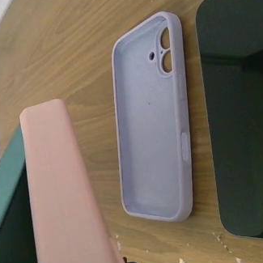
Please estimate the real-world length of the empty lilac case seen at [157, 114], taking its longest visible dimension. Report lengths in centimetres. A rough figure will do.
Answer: About 15cm
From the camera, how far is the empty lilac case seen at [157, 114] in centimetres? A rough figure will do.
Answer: About 24cm
